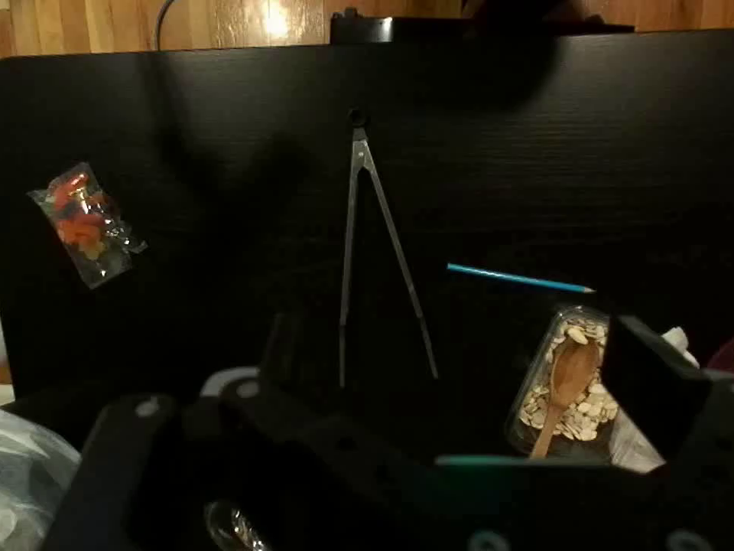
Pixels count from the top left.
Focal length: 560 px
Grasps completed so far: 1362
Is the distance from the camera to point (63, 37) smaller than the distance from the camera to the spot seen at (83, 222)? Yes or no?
no
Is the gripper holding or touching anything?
Nothing that can be clearly seen.
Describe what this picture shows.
A dark table seen from above holds metal tongs, a blue pencil, a clear packet of colorful pieces, and a clear container of pale seeds with a wooden spoon on top, with dark gripper parts in the foreground.
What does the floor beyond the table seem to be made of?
The floor looks like it is made of wooden boards.
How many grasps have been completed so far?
1362 grasps
